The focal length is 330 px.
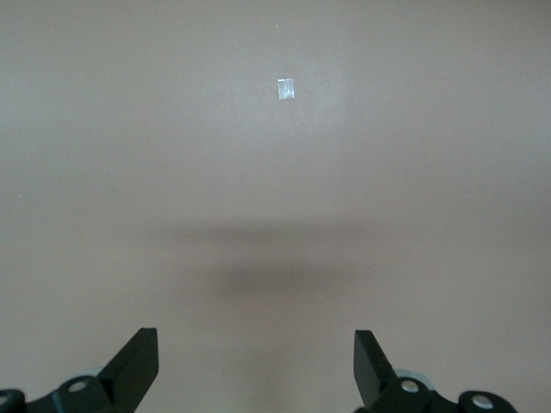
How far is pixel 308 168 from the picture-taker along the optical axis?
21.43 inches

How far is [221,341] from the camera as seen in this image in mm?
612

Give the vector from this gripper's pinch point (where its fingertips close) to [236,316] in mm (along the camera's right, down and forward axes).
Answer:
(-65, 129, 437)

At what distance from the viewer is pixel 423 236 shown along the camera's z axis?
56.7cm

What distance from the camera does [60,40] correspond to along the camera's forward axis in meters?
0.506

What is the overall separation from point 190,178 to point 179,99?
0.125 metres

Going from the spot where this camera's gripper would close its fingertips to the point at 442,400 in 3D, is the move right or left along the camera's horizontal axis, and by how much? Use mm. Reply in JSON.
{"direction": "right", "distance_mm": 63}

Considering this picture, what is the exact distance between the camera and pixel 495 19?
495 millimetres

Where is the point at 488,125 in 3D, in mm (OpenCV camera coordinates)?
(336, -136, 528)

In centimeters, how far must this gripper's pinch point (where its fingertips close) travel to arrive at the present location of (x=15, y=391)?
9.4

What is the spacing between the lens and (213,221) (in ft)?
1.850

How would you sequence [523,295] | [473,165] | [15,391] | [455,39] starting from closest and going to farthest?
[15,391], [455,39], [473,165], [523,295]

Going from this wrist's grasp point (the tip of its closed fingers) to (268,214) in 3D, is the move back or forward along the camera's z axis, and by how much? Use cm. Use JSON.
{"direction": "forward", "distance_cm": 39.6}

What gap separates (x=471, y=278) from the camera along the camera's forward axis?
582 millimetres

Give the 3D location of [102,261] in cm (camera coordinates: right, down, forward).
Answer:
(-30.7, 9.1, 58.1)

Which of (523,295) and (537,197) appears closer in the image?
(537,197)

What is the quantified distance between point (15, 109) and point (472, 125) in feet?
2.393

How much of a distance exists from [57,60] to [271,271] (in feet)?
1.569

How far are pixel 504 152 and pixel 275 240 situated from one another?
1.309 ft

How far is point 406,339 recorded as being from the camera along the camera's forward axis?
0.608 metres

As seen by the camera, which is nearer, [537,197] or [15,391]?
[15,391]

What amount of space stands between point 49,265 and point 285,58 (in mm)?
535

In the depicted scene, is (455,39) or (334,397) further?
(334,397)

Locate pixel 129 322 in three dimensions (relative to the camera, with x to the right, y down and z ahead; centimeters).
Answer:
(-27.1, 20.4, 60.4)

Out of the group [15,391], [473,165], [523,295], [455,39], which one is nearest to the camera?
[15,391]

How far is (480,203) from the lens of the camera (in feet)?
1.819

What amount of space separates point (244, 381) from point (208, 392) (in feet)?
0.239
